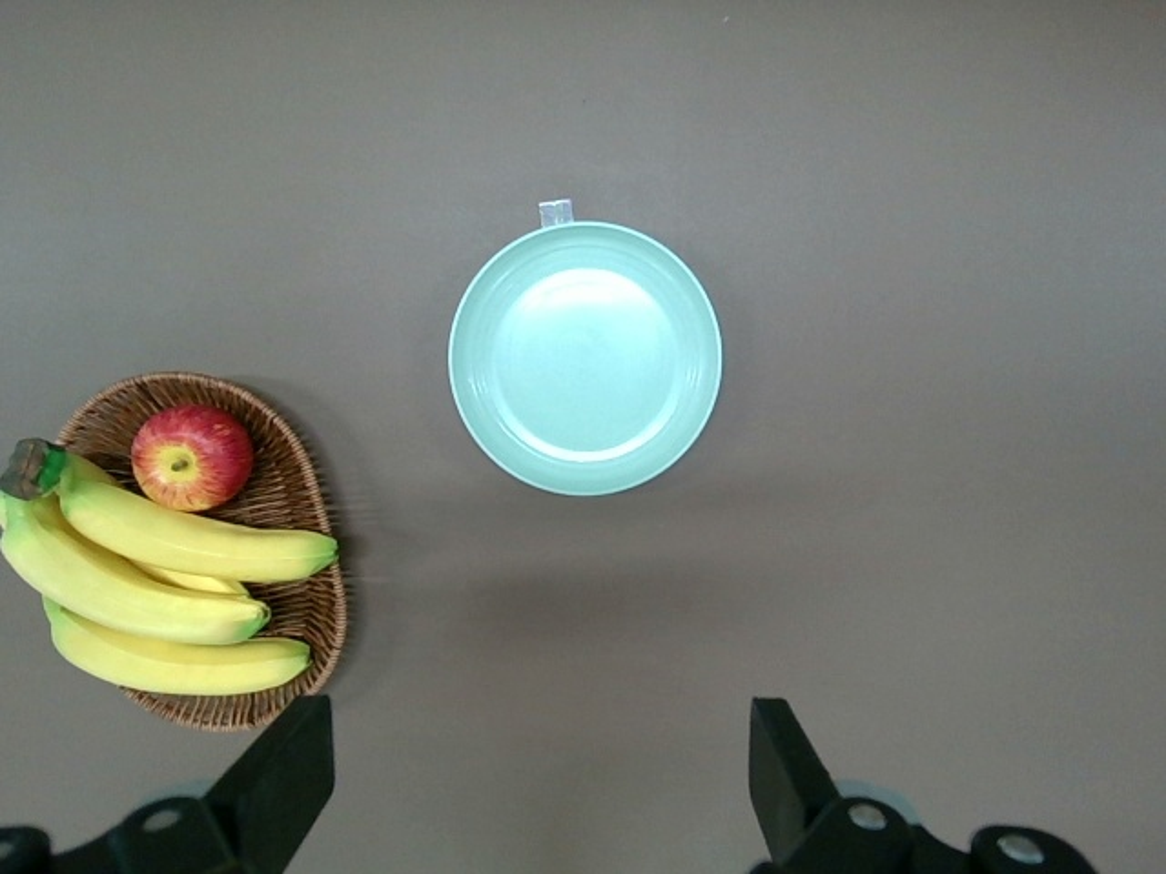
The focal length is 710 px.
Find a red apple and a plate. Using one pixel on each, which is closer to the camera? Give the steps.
Red apple: pixel (192, 454), depth ≈ 47.7 cm
Plate: pixel (585, 337), depth ≈ 52.7 cm
Compare the depths: 47.7 < 52.7
Closer: red apple
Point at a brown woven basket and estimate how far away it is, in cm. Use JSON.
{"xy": [281, 496], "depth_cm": 53.7}
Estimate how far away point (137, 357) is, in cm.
53.6
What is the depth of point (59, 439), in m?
0.506
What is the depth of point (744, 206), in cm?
51.8
